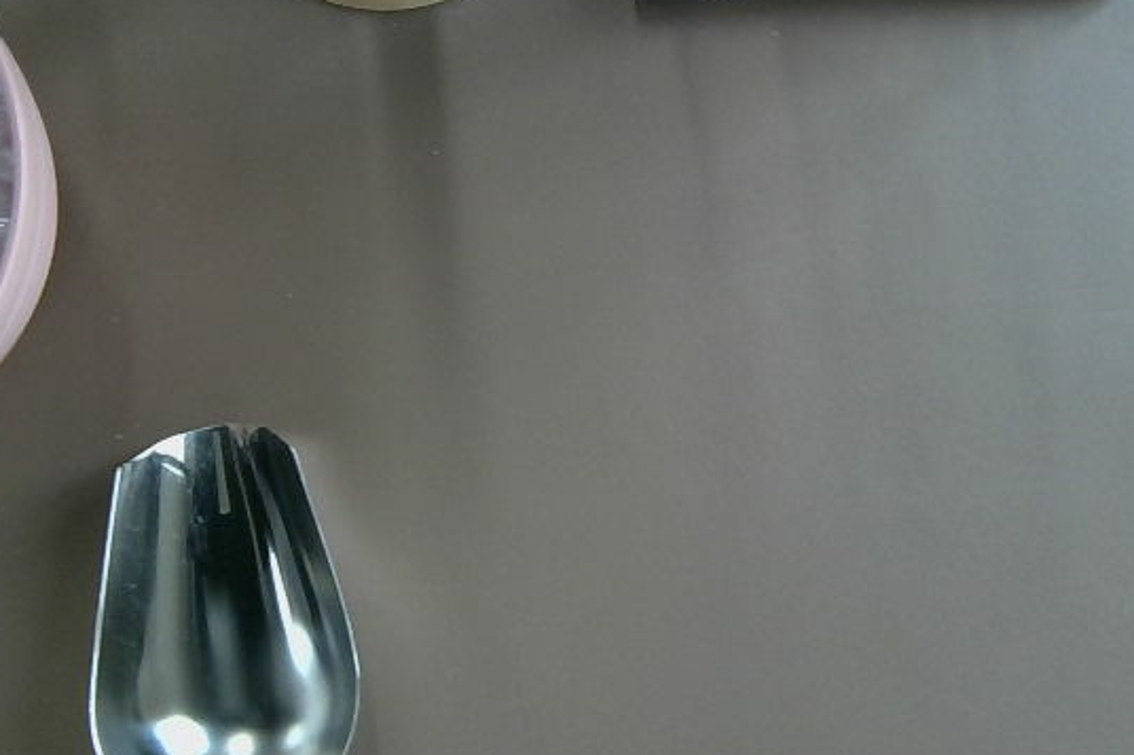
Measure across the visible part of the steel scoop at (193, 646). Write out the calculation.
Actual size: about 9.5 cm
Edges: (94, 646), (354, 646)
Size in pixels = 354 - 94 = 260 px
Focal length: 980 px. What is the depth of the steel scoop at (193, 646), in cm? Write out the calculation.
Distance from the camera = focal length * actual size / size in pixels = 980 * 9.5 / 260 = 35.8 cm
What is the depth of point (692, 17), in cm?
40.2
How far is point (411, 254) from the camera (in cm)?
39.7
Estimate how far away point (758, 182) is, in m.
0.398
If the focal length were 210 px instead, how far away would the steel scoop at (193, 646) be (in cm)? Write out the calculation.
Distance from the camera = focal length * actual size / size in pixels = 210 * 9.5 / 260 = 7.7 cm
